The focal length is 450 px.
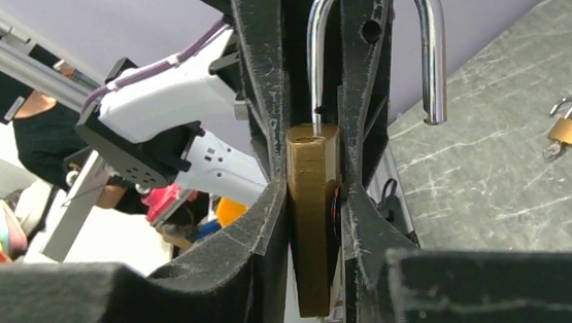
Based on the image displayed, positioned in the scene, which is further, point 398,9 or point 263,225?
point 398,9

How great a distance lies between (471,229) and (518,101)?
20.3 centimetres

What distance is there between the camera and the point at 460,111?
698mm

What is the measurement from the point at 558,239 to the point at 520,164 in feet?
0.39

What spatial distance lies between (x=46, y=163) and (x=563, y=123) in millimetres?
1602

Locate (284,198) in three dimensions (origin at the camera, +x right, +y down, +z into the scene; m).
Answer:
(0.000, 0.010, 0.126)

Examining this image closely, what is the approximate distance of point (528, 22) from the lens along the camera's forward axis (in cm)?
66.9

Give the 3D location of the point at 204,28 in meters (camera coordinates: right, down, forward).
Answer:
(-0.138, -0.231, 0.777)

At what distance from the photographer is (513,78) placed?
2.101 feet

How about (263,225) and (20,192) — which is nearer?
(263,225)

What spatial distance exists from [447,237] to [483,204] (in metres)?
0.07

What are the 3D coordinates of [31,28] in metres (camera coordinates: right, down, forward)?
(-0.430, -0.228, 0.797)

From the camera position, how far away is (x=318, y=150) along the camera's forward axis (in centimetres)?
12.1

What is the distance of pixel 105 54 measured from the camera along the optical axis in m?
0.82

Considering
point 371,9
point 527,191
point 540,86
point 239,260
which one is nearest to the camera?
point 239,260

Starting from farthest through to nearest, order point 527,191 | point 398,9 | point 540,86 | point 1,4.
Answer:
point 1,4, point 398,9, point 540,86, point 527,191

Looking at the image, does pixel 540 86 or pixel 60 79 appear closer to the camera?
pixel 540 86

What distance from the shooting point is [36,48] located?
0.84 m

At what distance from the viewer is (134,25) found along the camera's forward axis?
781 millimetres

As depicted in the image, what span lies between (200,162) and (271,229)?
439mm

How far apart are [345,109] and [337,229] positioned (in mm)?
81

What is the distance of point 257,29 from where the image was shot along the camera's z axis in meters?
0.18

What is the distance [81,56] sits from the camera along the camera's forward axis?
0.83 meters
